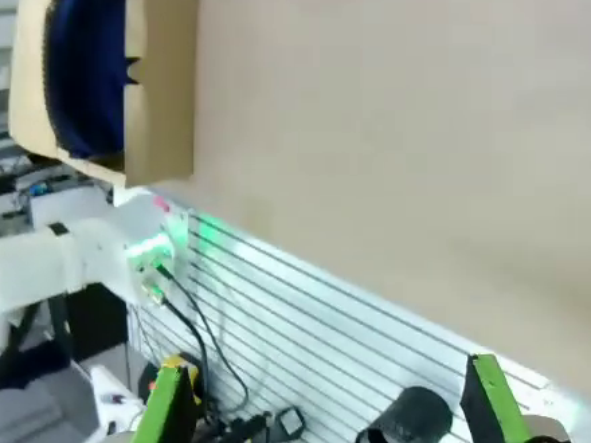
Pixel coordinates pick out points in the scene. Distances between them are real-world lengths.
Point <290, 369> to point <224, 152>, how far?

37.9 cm

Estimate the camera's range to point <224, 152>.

49.4 cm

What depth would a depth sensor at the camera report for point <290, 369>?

72.0 cm

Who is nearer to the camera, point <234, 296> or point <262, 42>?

point <262, 42>

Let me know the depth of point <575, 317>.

30.0 cm

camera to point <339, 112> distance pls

39.2 cm

